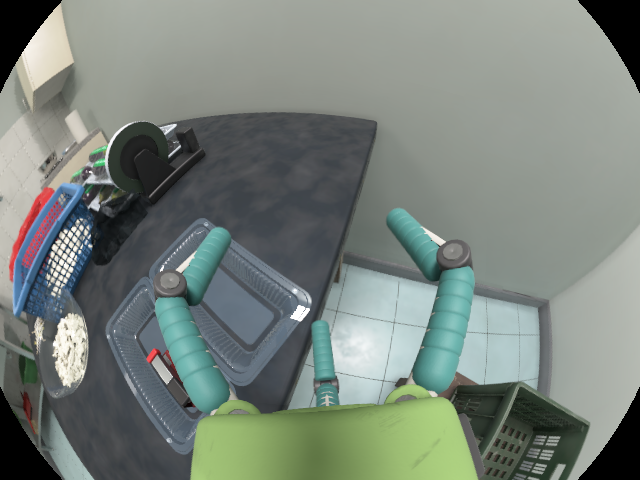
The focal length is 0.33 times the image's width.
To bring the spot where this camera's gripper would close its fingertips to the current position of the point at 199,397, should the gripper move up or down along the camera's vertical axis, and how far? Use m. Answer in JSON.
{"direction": "down", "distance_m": 0.027}

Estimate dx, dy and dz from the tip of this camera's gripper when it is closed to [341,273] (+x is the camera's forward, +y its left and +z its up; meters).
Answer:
(0.911, -0.111, -0.149)

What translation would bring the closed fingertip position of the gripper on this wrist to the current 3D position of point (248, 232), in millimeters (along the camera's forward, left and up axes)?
(128, 86, 27)

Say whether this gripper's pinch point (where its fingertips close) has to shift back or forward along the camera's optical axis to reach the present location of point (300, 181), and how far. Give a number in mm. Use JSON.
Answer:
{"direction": "forward", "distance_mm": 180}

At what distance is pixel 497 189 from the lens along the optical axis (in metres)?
0.463

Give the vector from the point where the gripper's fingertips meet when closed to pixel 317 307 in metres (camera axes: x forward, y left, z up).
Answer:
(0.072, -0.002, -0.049)

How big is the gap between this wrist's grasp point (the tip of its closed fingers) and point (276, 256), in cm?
11.5

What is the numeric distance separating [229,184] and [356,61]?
0.388 meters

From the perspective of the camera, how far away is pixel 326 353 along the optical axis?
0.428 ft

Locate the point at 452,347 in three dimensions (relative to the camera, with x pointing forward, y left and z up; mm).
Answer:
(47, -38, -30)

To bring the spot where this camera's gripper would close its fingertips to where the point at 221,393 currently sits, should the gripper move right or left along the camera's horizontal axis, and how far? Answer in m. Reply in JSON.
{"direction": "left", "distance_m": 0.024}

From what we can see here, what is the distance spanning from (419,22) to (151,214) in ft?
2.098

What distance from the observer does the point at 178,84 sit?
1.581 ft

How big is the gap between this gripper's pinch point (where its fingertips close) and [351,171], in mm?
233

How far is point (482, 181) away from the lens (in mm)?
470

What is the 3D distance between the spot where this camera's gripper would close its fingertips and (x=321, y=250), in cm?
10.9

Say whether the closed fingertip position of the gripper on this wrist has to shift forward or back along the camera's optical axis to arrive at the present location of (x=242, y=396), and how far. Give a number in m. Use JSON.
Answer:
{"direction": "forward", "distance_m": 0.020}

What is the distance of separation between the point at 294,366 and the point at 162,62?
93.4 cm

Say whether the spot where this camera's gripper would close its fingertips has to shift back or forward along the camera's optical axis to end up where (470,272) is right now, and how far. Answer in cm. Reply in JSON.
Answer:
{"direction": "back", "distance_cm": 6.9}

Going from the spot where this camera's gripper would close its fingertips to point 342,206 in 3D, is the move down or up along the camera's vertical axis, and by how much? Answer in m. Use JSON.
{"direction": "up", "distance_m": 0.061}
